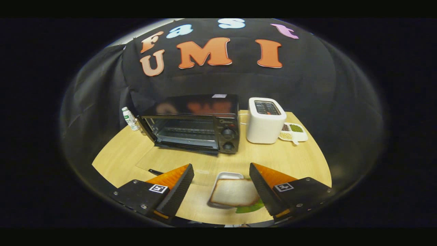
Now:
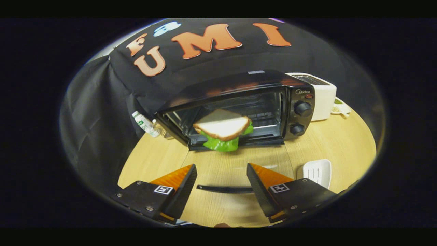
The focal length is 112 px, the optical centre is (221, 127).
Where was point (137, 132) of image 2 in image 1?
[121, 122]
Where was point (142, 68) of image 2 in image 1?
[144, 66]
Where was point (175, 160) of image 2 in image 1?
[142, 151]
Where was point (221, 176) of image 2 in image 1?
[168, 168]
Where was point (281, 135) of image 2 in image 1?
[218, 149]
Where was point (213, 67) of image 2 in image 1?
[199, 81]
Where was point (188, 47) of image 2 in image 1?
[186, 57]
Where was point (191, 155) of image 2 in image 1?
[154, 150]
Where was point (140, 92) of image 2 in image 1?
[135, 87]
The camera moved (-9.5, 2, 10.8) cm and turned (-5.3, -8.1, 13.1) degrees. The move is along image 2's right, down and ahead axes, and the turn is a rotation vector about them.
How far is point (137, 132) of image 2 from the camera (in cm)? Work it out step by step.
Same point in image 1: (121, 122)
Lens distortion: too large to triangulate
Depth ~ 105.3 cm
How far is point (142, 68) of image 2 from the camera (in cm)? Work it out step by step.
Same point in image 1: (144, 66)
Lens distortion: too large to triangulate
Depth ~ 60.9 cm
